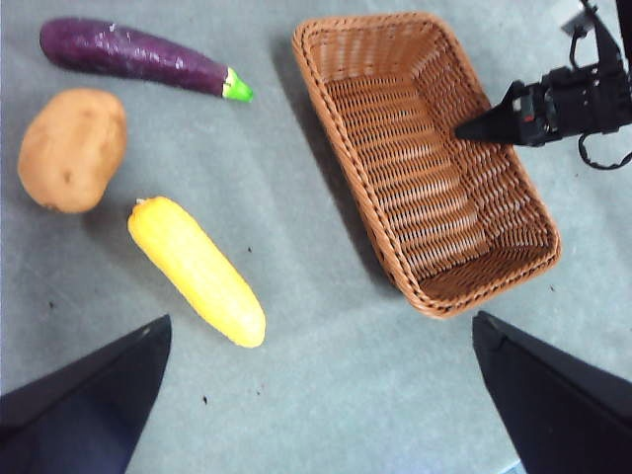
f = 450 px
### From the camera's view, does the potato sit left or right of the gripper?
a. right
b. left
b.

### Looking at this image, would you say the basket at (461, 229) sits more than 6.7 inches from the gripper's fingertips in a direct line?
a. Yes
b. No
a.

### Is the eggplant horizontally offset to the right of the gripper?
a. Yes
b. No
b.

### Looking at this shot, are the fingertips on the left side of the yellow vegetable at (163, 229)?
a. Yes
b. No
b.

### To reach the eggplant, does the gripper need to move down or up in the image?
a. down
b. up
b.

